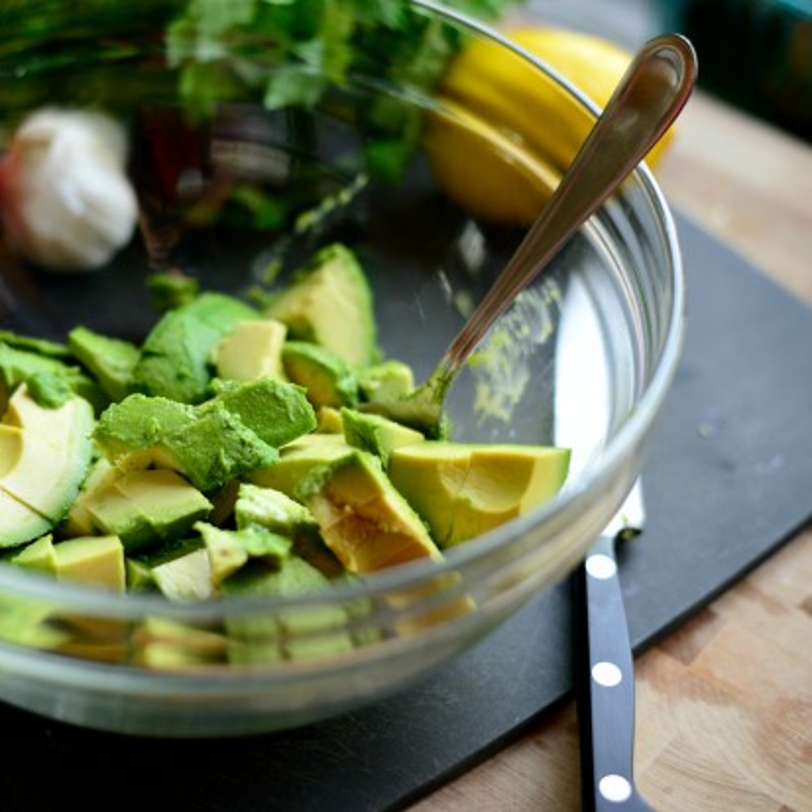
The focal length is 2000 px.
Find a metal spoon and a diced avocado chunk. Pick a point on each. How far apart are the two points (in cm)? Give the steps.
Metal spoon: pixel (569, 203), depth ~ 53.2 cm
Diced avocado chunk: pixel (476, 484), depth ~ 50.4 cm
Gap across the image ~ 7.9 cm
Depth gap = 53.2 - 50.4 = 2.8 cm
Distance = sqrt(gap across the image**2 + depth gap**2) = sqrt(7.9**2 + 2.8**2) = 8.4 cm
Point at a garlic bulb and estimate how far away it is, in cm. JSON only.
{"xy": [67, 189], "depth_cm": 63.2}
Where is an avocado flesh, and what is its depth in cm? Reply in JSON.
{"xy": [205, 431], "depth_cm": 51.3}
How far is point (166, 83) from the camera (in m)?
0.630
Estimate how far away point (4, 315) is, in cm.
62.1
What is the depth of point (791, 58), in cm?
81.1
